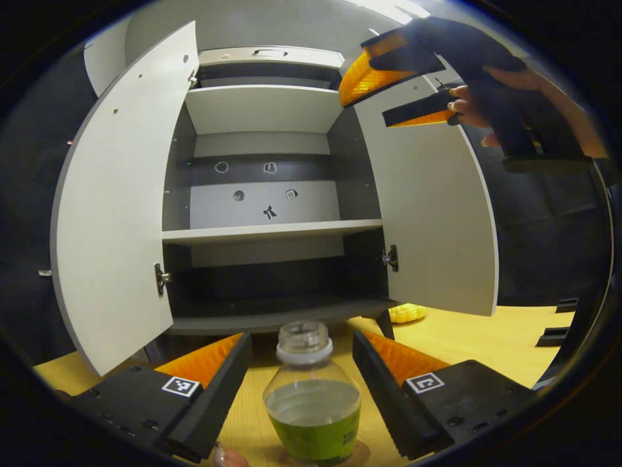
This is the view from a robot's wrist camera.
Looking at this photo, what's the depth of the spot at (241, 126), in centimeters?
64.6 centimeters
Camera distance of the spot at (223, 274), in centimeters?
60.1 centimeters
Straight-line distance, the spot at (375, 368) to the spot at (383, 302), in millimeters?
394 millimeters
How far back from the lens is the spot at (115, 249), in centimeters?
18.1 centimeters
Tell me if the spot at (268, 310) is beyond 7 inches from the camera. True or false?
true
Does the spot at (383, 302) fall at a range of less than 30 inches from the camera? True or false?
true
